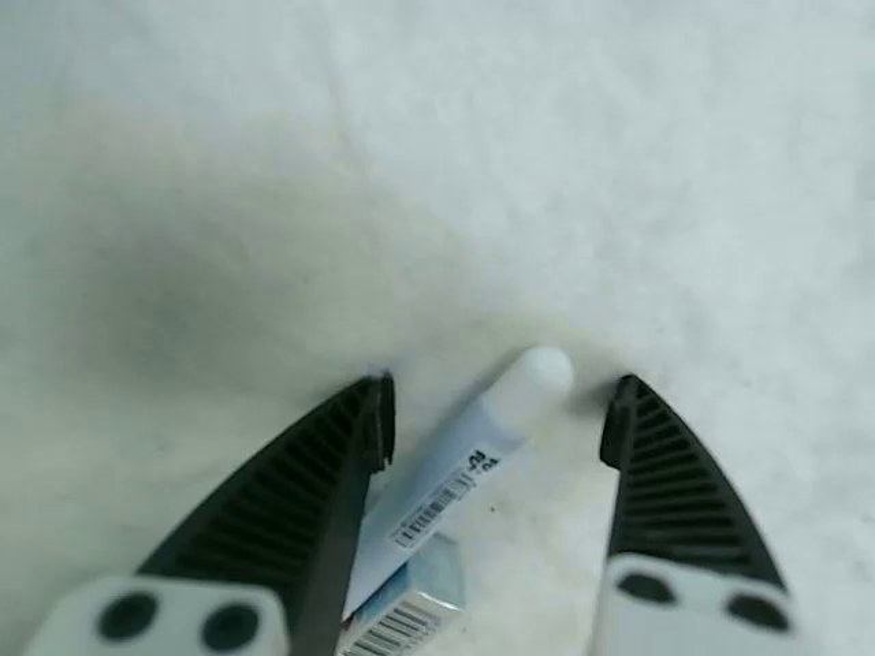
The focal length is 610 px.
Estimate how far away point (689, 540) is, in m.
0.09
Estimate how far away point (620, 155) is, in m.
0.11
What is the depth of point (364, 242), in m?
0.12
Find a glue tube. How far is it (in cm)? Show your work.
Pixel: (472, 447)
Edges: (424, 456), (464, 496)
Size in the image = √((464 − 424)² + (496 − 456)²) = 57 px
Real size ≈ 1.2 cm
Depth = focal length × real size ÷ size in the image = 610 × 1.2 ÷ 57 = 12.8 cm
